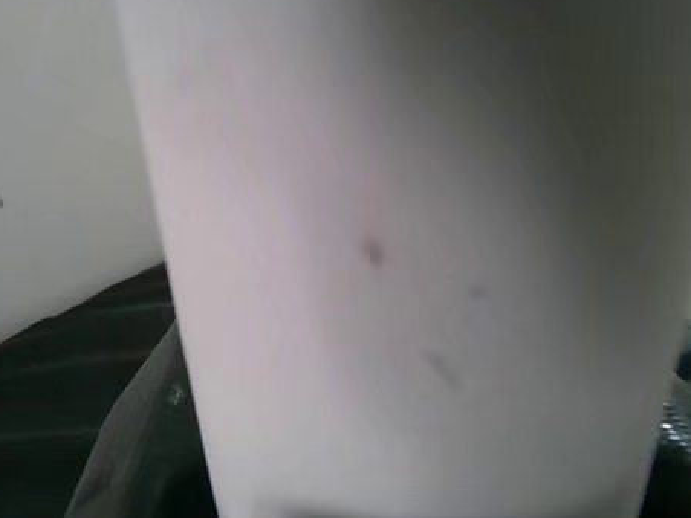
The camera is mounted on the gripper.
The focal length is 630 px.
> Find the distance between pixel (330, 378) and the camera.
2.2 inches
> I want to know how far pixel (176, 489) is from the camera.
2.4 inches
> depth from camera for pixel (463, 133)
1.8 inches
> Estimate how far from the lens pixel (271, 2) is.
1.8 inches
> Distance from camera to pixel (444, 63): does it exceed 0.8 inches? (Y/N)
Y
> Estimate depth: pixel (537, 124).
1.9 inches
